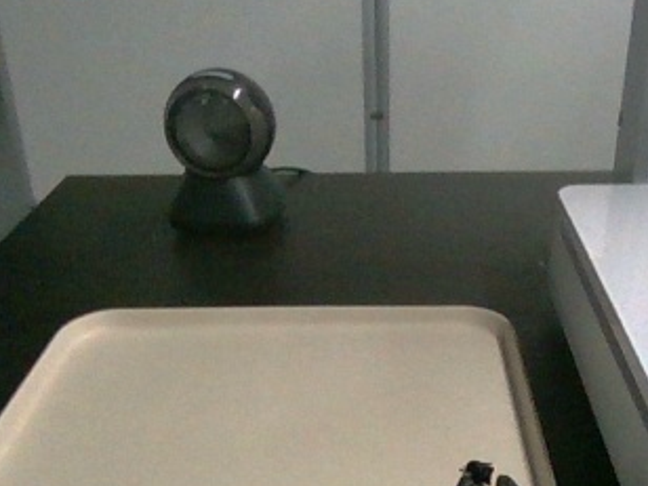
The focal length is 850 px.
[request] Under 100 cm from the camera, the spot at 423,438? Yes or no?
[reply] Yes
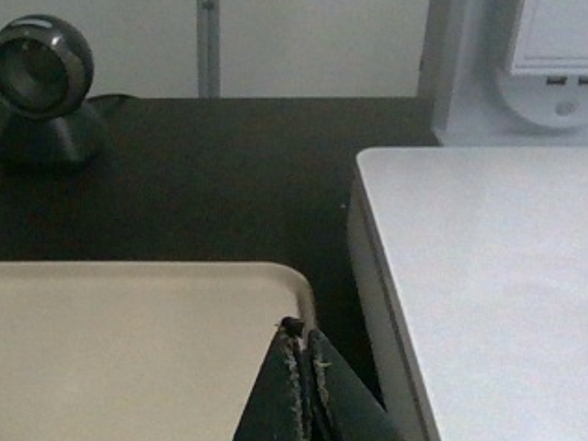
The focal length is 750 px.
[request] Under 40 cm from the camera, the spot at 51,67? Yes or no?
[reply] No
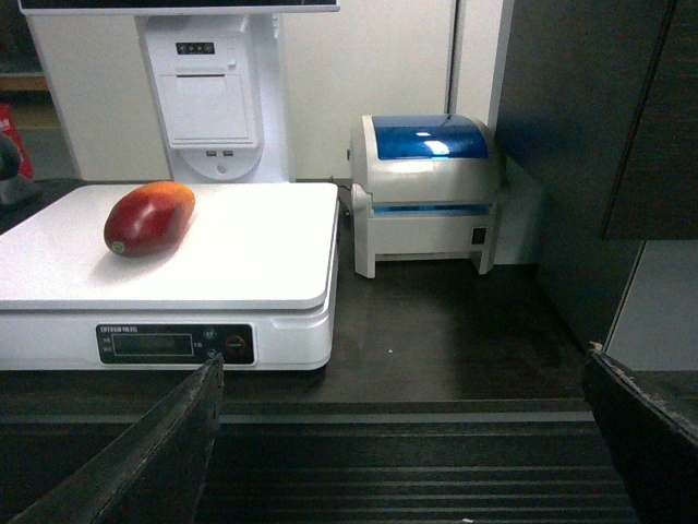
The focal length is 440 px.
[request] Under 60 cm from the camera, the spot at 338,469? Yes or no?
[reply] Yes
